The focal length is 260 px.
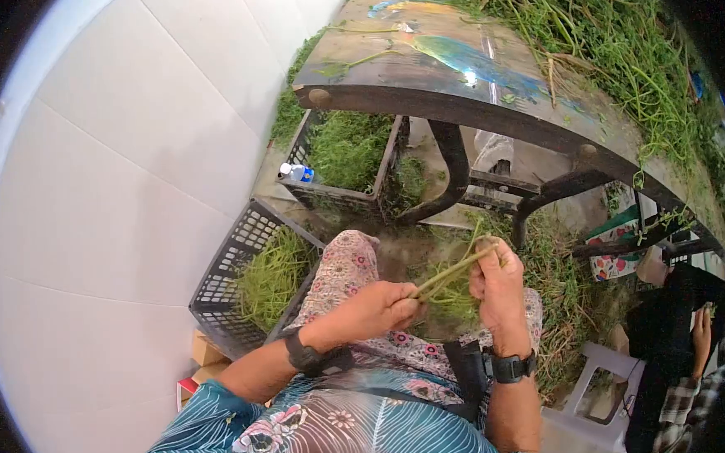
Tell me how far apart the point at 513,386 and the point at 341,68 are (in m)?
0.429

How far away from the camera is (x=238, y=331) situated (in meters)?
0.807

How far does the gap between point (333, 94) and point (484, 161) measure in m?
0.476

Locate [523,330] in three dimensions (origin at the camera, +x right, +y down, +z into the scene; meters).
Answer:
(0.182, 0.114, 0.227)

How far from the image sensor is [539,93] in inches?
8.47

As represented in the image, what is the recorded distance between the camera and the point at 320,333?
0.850 feet

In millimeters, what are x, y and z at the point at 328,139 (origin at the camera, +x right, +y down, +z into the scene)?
(-122, -313, 871)

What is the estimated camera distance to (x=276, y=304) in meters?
0.798

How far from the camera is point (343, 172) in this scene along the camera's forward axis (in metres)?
0.821

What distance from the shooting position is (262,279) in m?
0.786

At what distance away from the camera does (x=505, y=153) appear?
534 mm

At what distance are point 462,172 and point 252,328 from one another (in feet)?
2.995

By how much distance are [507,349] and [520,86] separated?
30.3cm

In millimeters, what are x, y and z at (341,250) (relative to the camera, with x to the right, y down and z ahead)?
(-39, 45, 483)

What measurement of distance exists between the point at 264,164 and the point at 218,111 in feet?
1.220

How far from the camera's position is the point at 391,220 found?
0.968 m

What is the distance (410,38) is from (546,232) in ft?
3.012

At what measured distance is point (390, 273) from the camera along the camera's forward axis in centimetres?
95.4
